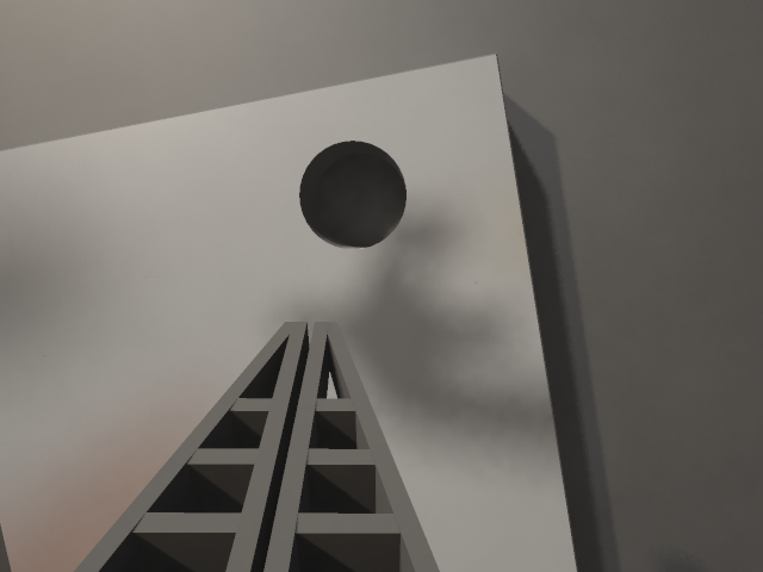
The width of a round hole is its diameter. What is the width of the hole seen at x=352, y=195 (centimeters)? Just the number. 3.1
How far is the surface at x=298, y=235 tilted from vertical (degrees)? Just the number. 90
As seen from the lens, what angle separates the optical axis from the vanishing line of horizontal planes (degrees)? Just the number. 84
